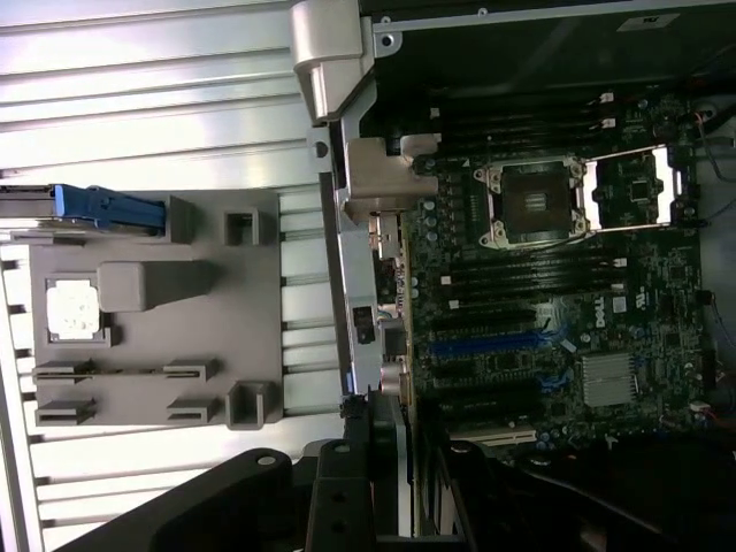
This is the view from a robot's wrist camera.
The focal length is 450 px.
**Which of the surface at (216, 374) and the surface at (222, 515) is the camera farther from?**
surface at (216, 374)

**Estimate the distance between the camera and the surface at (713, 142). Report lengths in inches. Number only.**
15.8

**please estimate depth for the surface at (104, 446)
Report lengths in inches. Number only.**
16.1

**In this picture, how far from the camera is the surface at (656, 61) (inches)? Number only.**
13.2

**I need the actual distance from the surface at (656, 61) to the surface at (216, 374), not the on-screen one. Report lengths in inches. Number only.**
17.0

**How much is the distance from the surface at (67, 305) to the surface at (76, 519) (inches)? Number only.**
8.1

